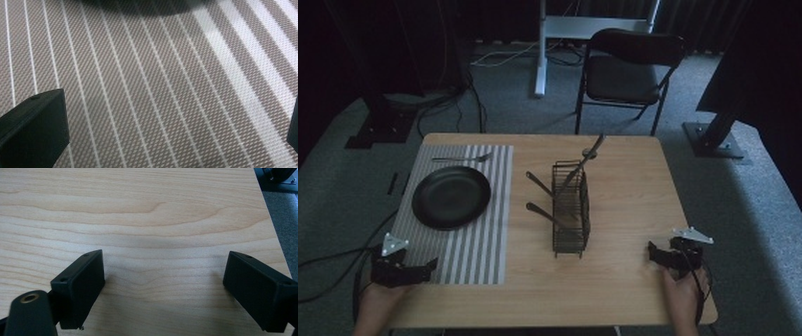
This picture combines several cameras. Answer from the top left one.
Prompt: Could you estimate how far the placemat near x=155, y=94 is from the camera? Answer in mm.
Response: 137 millimetres

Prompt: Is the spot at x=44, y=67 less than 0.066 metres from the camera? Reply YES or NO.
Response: NO

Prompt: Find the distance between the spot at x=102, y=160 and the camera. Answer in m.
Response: 0.119 metres

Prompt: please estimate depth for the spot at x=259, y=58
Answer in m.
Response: 0.151 metres

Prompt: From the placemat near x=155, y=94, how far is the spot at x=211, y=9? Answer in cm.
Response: 8.3 centimetres

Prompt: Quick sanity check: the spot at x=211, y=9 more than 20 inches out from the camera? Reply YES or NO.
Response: NO

